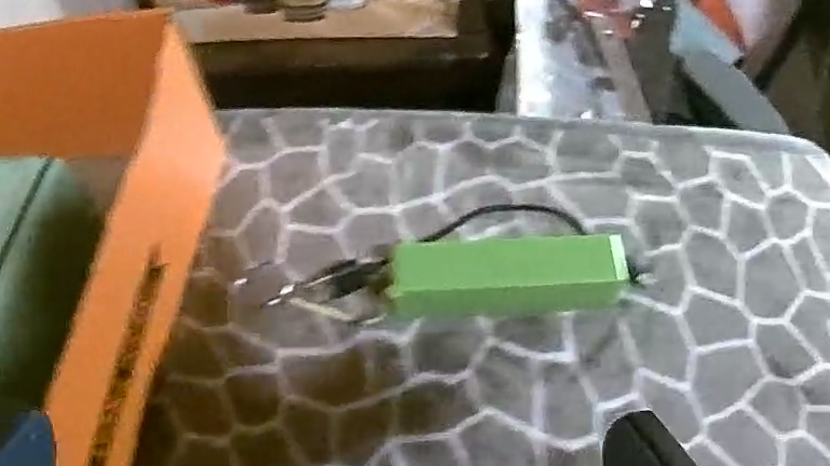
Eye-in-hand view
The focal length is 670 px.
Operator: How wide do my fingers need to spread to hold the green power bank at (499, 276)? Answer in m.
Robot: 0.032
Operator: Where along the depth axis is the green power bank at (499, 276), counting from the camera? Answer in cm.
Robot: 25.9
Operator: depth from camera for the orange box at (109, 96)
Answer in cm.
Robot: 32.5
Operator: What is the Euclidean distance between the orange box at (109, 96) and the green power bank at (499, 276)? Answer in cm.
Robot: 21.1
